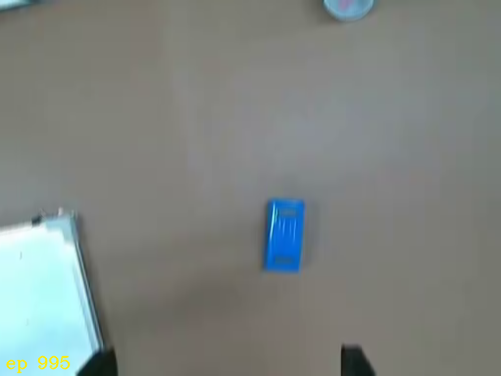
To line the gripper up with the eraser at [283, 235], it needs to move 0.053 m to the right.
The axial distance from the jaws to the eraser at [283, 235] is 0.413 m.
